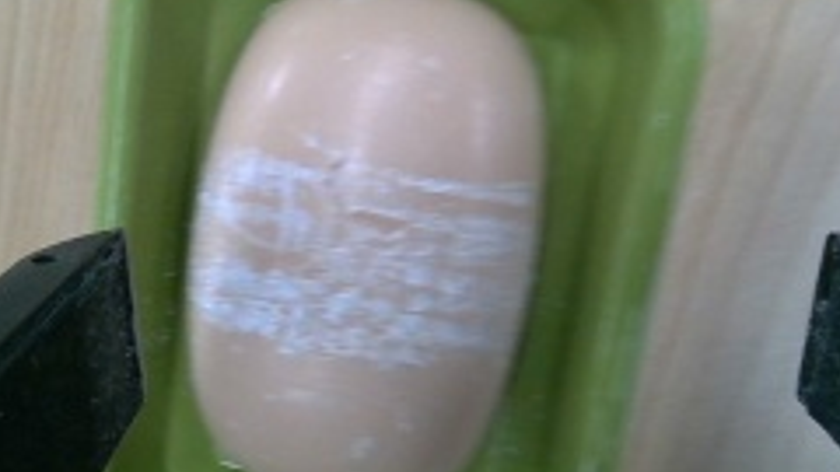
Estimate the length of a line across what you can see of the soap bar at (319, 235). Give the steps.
Actual size ≈ 5.5 cm
Opposite edges: (193, 217), (533, 266)
Apparent size = sqrt((533 - 193)^2 + (266 - 217)^2) = 344 px
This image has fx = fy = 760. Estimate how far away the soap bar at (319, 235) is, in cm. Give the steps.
Depth = focal length * actual size / apparent size = 760 * 5.5 / 344 = 12.2 cm
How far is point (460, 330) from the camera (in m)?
0.119
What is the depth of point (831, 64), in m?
0.140
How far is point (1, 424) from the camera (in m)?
0.068
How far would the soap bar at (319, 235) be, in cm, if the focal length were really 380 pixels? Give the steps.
Depth = focal length * actual size / apparent size = 380 * 5.5 / 344 = 6.1 cm
